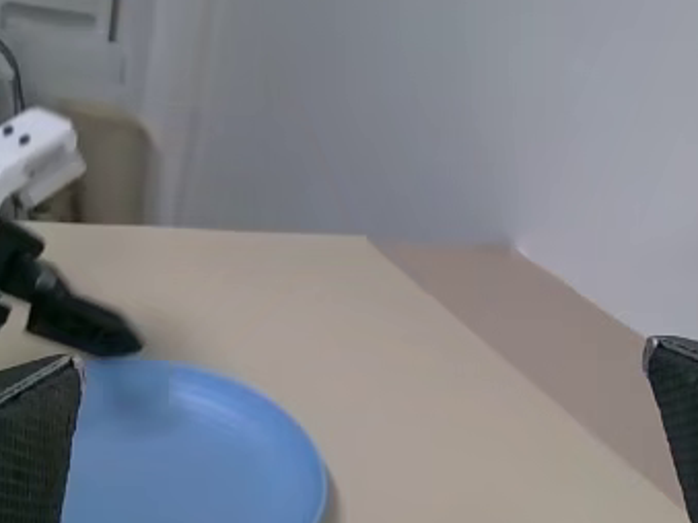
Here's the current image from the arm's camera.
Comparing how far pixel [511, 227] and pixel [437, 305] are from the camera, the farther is pixel [511, 227].
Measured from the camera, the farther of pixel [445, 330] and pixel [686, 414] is pixel [445, 330].
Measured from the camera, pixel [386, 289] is 75 centimetres away.
